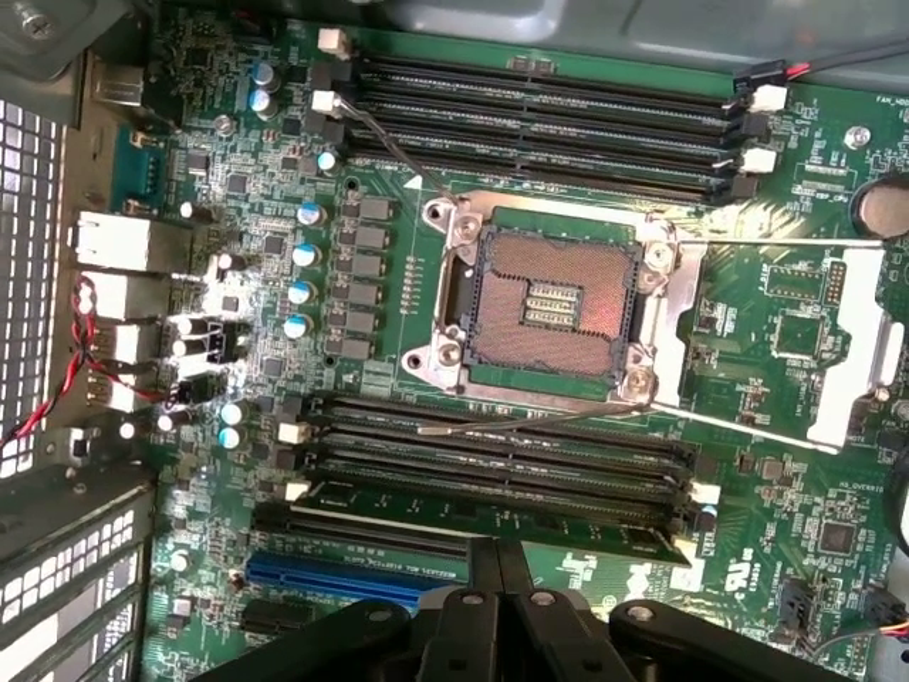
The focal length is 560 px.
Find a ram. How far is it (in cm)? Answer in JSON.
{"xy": [426, 507], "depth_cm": 20.0}
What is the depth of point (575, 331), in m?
0.207
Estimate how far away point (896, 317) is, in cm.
20.3
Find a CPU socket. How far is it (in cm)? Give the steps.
Location: (546, 307)
Edge pixels: (438, 289), (676, 321)
Span in the image = √((676 − 438)² + (321 − 289)²) = 240 px
Real span ≈ 8.6 cm
Depth = focal length × real span ÷ span in the image = 560 × 8.6 ÷ 240 = 20.1 cm
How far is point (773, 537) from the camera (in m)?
0.211
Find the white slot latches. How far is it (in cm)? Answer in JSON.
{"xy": [296, 490], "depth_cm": 19.8}
